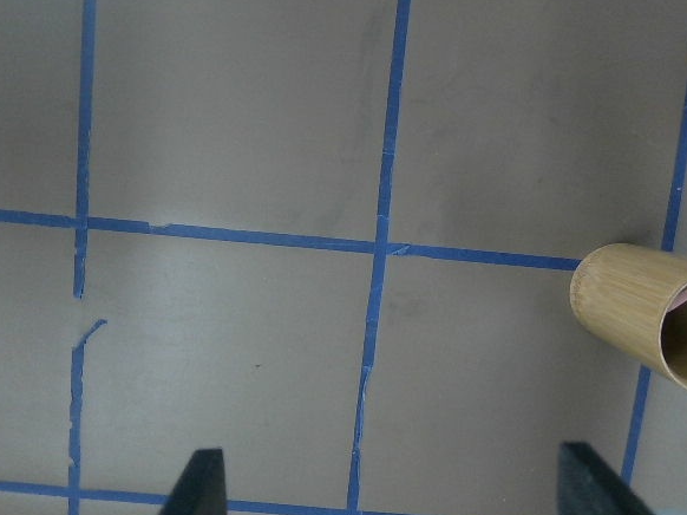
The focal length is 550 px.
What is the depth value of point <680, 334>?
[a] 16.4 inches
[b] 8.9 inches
a
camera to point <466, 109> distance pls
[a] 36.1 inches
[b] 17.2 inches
b
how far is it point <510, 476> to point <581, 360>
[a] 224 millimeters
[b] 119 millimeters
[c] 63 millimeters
b
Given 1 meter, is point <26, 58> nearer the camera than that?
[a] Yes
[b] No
a
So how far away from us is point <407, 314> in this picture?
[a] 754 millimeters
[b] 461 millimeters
b
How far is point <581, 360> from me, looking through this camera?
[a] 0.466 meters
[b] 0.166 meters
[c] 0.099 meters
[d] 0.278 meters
a
